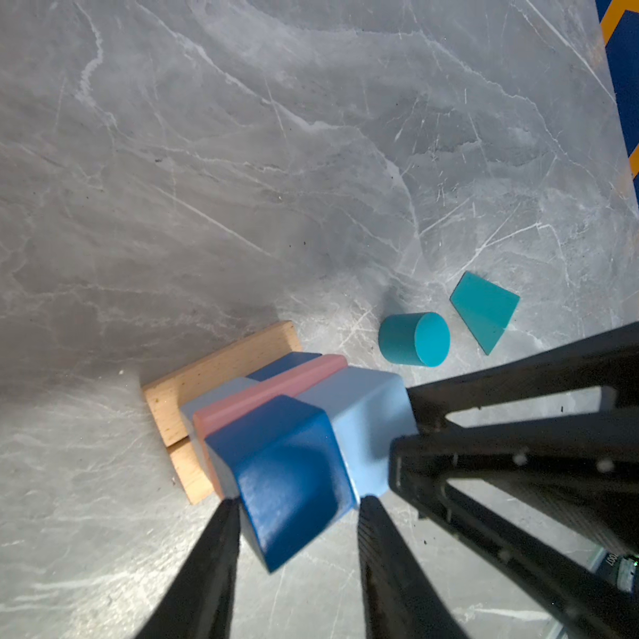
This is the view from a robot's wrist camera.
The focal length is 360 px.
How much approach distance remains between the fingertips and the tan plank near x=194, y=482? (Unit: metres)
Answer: 0.048 m
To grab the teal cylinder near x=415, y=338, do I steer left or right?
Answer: right
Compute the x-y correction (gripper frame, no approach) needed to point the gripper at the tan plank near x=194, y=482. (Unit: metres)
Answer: left: 0.045 m and down: 0.044 m
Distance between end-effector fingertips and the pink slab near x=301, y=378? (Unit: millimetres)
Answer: 48 mm
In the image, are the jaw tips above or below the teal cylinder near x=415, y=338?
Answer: below
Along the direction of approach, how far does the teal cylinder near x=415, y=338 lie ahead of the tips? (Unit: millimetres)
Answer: 112 mm
